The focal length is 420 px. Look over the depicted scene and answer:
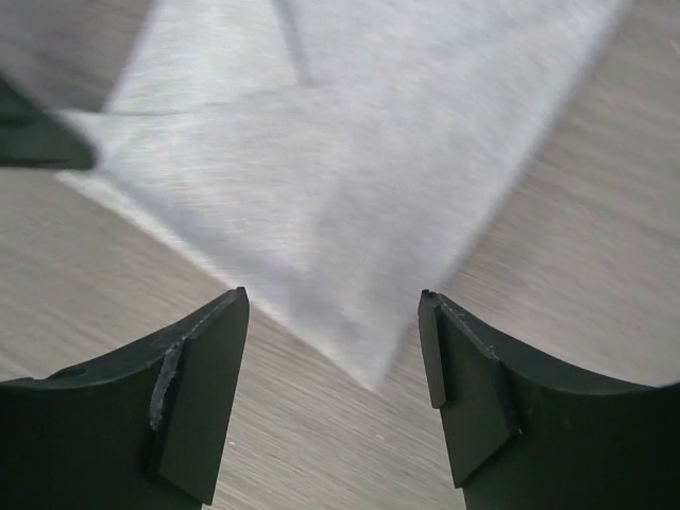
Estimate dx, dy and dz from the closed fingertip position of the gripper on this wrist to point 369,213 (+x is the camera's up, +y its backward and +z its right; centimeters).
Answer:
(4.2, -9.4, 1.9)

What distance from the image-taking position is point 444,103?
23.5 cm

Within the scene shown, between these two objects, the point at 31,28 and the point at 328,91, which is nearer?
the point at 328,91

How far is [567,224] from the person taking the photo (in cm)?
22.7

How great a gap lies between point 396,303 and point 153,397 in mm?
178

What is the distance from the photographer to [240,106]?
0.253 metres

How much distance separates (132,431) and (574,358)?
0.754 feet

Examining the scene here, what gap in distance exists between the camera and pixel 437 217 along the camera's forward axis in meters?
0.237

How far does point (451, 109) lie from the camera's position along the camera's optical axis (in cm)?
23.4

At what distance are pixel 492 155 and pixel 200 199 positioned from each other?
176 mm

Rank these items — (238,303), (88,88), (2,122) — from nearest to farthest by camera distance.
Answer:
1. (238,303)
2. (2,122)
3. (88,88)

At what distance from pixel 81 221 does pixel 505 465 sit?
0.288 m

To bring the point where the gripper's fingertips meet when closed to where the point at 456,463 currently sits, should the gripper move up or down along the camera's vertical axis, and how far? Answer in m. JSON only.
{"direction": "down", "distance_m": 0.039}

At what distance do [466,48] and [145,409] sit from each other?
0.238 m

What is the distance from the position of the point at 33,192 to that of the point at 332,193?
0.204m

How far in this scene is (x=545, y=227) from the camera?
22.9 cm

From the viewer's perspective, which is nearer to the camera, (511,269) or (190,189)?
(511,269)

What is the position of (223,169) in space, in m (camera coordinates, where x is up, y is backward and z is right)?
(0.052, -0.256, -0.073)

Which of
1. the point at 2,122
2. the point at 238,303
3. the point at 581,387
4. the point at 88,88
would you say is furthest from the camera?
the point at 88,88

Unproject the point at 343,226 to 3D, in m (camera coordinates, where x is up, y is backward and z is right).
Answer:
(0.016, -0.246, 0.001)

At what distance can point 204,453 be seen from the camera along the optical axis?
0.105 meters

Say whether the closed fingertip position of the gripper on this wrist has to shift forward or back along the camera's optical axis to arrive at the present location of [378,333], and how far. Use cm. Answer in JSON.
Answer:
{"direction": "forward", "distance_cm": 9.5}

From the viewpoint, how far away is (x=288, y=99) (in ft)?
0.815

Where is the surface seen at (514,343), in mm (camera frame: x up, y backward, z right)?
(-21, -96, 40)

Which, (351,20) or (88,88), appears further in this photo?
(88,88)

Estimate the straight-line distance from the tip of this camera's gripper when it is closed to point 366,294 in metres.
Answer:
0.097

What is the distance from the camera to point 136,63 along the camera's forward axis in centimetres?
26.3
